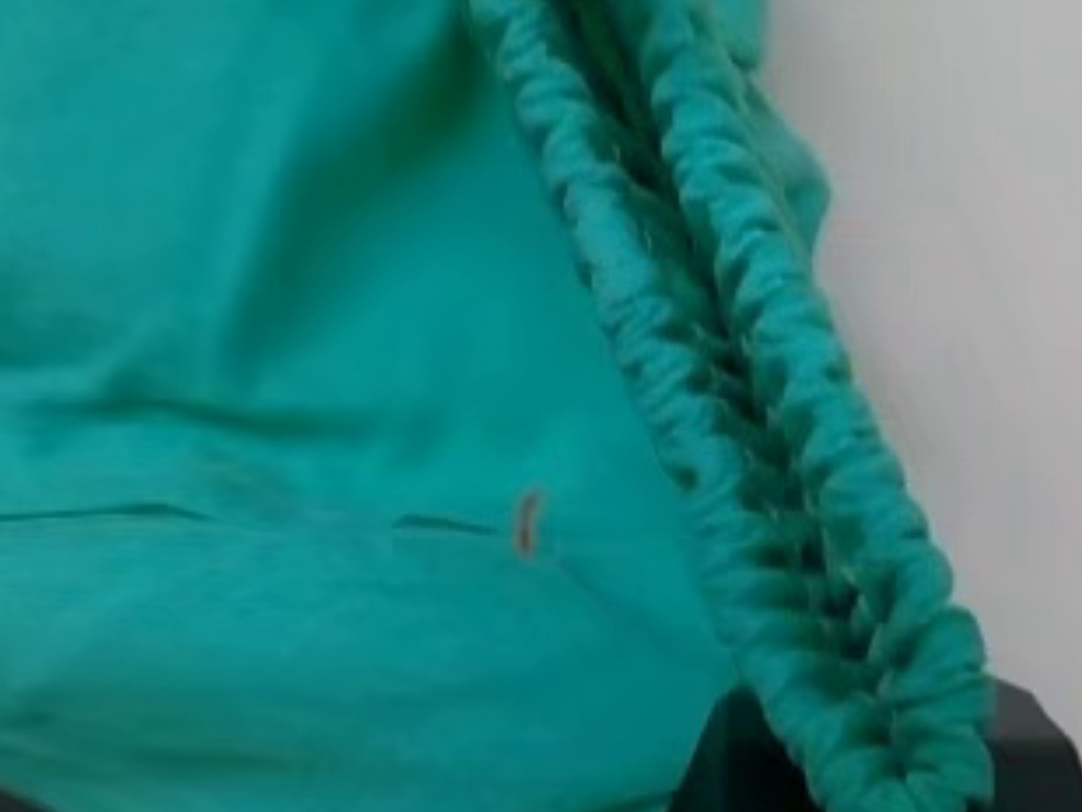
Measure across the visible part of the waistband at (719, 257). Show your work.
Physical size ≈ 1.3 cm
Edges: (598, 311), (796, 224)
Size in the image = √((796 − 598)² + (311 − 224)²) = 216 px
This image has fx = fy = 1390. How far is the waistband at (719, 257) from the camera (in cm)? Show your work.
Depth = focal length × physical size / size in the image = 1390 × 1.3 / 216 = 8.4 cm
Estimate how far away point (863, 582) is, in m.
0.07
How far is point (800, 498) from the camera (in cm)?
7.8
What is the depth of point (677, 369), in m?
0.08
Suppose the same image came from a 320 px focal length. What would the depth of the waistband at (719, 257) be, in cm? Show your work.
Depth = focal length × physical size / size in the image = 320 × 1.3 / 216 = 1.9 cm
